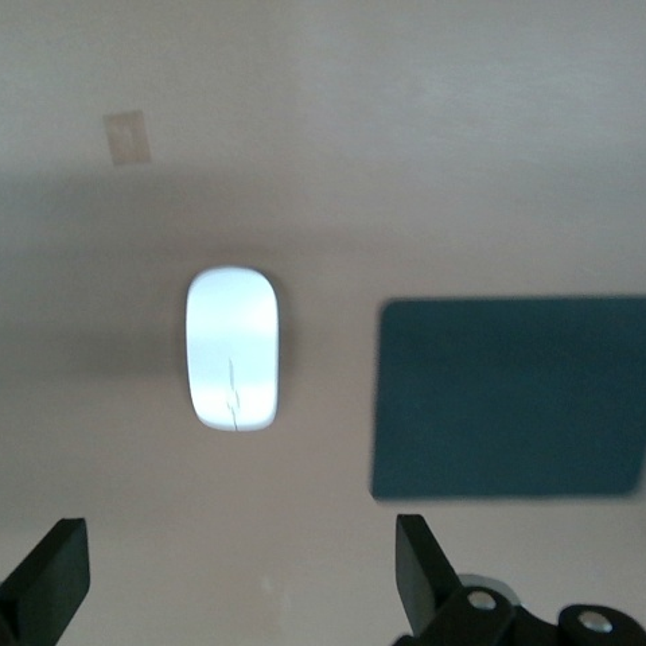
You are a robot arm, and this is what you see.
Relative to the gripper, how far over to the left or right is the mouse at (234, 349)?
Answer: Left: 18 mm.
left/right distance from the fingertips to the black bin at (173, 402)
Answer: Not in the image.
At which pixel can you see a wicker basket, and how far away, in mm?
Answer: Not in the image.
